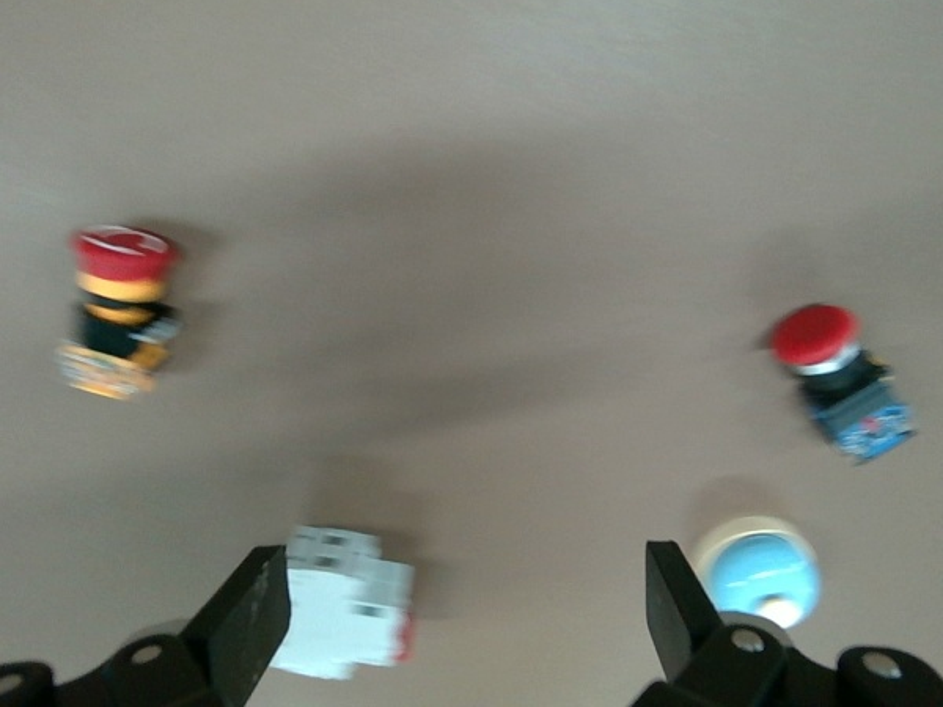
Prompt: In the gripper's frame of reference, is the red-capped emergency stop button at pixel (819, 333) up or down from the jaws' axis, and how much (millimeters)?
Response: You'd move 44 millimeters up.

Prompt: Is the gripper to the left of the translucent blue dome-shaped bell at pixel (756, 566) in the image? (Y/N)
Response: Y

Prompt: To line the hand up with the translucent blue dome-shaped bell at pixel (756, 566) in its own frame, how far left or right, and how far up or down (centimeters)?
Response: Shift 14.8 centimeters right and 8.6 centimeters down.

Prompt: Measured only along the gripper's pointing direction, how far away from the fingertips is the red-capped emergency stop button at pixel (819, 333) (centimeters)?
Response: Approx. 12.7 centimeters.

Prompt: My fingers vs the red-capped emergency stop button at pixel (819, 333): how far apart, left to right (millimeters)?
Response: About 160 millimeters right.

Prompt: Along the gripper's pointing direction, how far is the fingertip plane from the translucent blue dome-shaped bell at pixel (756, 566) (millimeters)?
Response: Approx. 154 millimeters.

